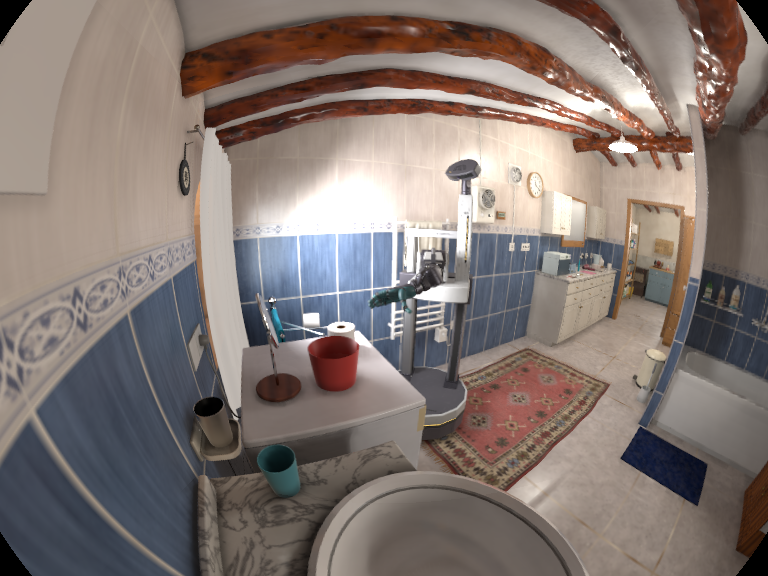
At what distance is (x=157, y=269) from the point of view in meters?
0.436

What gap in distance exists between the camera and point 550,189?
280.1 centimetres

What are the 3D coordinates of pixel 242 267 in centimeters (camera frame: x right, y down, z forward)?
(-91.9, -13.3, 161.7)

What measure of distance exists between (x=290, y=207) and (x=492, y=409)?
2090 mm

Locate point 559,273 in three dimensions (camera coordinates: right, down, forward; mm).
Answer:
(2032, -168, 2726)

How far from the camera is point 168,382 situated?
41.5 centimetres

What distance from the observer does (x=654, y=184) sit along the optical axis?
2563 millimetres

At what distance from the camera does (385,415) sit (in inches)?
29.37

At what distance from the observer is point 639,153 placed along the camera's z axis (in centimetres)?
245.9

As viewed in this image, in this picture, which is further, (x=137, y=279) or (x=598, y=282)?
(x=598, y=282)

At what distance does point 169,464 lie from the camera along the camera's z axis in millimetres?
302

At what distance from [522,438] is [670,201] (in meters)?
4.218

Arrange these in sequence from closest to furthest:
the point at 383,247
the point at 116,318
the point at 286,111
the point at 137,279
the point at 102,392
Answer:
1. the point at 102,392
2. the point at 116,318
3. the point at 137,279
4. the point at 286,111
5. the point at 383,247

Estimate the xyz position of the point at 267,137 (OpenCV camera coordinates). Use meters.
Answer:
(-0.750, -0.968, 1.471)

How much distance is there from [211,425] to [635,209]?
8.574m

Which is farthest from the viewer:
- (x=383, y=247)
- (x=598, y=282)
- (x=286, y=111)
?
(x=598, y=282)

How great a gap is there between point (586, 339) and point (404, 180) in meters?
3.155

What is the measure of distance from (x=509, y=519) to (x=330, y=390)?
25.19 inches

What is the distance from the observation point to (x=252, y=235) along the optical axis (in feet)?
5.241

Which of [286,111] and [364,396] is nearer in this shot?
[364,396]

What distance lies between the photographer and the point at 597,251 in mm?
3790

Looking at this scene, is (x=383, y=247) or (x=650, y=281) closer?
(x=383, y=247)

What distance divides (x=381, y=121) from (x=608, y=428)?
9.640 ft
